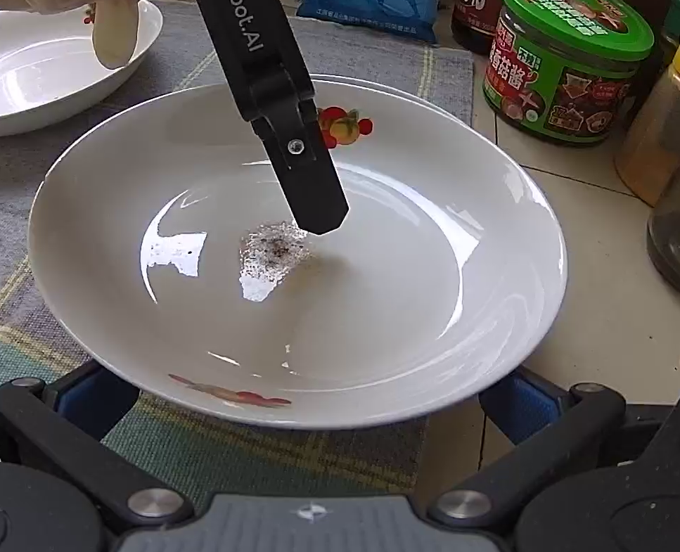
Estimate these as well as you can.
how far is the white oval dish seen at (33, 77) from pixel (114, 164) in real life
About 205 mm
The white plate seen at (363, 296) closer than 300 mm to the lens? Return a boolean.
True
How far into the scene is the white oval dish seen at (33, 77), counting from the camera?
About 297 mm
Next, the distance between the white plate seen at (363, 296) and pixel (157, 470).
About 91 mm
farther from camera: pixel (530, 160) than pixel (411, 370)? Return a boolean.
True
What distance is there between pixel (530, 160) and pixel (411, 370)?
About 193 mm
How far is pixel (114, 164) from where the picture was taken?
About 170 mm
What is the true 3D distance from pixel (49, 378) to pixel (235, 145)?
About 116 mm
